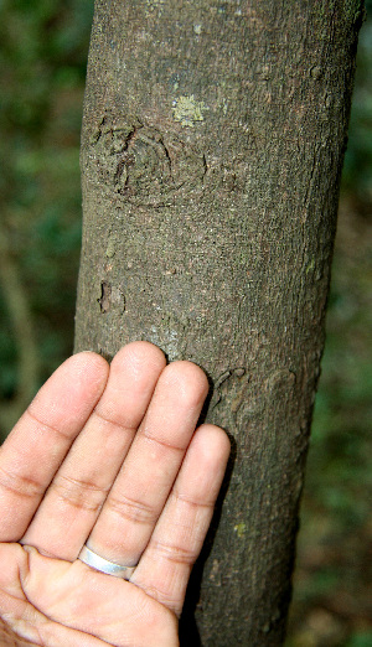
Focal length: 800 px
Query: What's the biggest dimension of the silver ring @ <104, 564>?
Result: 2cm.
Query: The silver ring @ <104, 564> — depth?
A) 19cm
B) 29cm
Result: B
